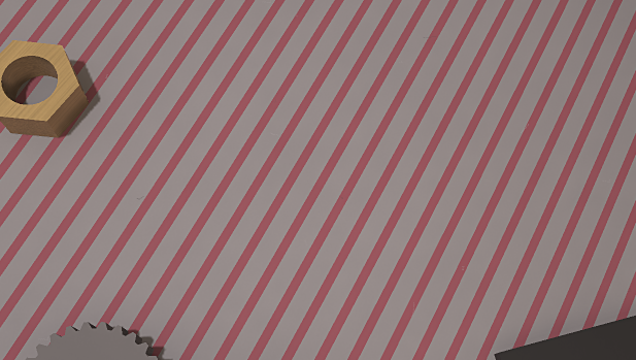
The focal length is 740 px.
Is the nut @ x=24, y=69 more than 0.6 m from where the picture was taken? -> Nope.
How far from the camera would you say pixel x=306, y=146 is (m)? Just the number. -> 0.306
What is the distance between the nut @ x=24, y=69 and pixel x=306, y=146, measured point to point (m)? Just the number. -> 0.116
